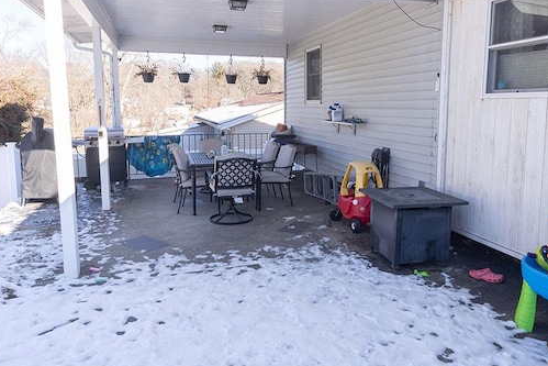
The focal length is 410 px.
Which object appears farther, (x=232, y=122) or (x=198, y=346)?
(x=232, y=122)

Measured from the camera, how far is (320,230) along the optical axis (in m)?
4.81

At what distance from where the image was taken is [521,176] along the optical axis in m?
3.54

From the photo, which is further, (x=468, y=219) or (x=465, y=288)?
(x=468, y=219)

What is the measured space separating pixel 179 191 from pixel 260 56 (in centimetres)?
394

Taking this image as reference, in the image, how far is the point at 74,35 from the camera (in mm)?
7654

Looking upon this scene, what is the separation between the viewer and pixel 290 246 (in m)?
4.22

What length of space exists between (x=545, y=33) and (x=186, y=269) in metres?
3.49

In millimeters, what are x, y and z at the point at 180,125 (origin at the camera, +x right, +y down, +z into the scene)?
(-4744, -2896, 20422)

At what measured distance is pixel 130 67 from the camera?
68.8 feet

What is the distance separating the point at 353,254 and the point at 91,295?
2356 mm

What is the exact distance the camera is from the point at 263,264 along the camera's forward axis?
146 inches

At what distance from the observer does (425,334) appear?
8.62ft

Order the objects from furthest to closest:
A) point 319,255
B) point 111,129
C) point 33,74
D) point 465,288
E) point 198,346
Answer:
point 33,74 → point 111,129 → point 319,255 → point 465,288 → point 198,346

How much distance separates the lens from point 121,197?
21.4 ft

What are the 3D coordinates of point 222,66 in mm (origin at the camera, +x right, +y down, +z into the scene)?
(-1300, -2919, 10113)

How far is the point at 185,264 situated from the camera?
3.70 m

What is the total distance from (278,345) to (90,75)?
20.9m

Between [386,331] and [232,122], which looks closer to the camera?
[386,331]

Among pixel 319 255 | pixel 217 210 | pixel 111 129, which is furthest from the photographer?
pixel 111 129

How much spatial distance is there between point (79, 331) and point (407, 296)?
2.30 meters

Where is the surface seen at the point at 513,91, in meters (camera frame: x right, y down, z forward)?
(2.03, -0.78, 3.60)

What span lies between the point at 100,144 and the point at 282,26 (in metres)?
3.71
